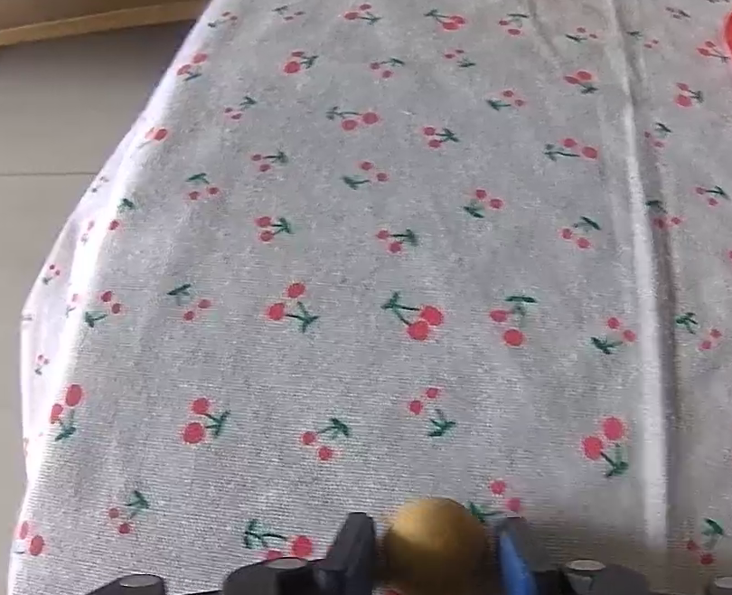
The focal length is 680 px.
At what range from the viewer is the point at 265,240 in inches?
8.61

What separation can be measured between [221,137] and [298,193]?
44 millimetres

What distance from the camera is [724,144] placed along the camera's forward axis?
0.766 ft

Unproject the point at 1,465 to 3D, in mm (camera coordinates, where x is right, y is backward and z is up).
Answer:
(-297, -474, -124)

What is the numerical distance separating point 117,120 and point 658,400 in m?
0.637

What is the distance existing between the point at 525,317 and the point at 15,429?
0.453m

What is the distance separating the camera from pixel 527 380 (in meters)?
0.187

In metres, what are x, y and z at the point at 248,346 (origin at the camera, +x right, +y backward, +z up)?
(-0.035, -0.199, -0.014)

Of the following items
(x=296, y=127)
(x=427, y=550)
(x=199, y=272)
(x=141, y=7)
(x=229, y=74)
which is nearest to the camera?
(x=427, y=550)

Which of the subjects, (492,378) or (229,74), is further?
(229,74)

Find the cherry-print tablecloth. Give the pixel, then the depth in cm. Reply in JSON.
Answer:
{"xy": [442, 177], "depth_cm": 22.9}

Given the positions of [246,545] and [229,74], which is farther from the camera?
[229,74]

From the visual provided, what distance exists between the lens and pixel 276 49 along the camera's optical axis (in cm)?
27.4

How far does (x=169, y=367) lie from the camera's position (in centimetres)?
19.6

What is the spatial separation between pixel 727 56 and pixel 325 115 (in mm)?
185

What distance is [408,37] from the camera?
0.902 feet

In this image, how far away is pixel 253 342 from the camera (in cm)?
19.9

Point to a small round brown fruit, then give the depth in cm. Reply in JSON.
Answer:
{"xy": [436, 552], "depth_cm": 13.6}

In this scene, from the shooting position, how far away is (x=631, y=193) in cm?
22.2
